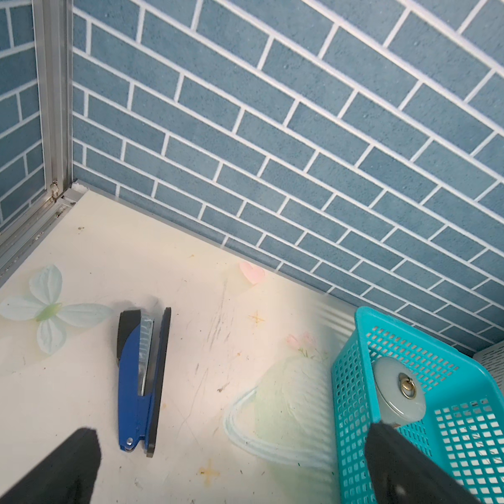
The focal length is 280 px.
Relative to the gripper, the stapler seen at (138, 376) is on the left.
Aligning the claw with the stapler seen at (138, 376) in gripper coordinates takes 10 cm left and 15 cm down.
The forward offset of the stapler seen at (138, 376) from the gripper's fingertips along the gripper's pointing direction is 17 cm.
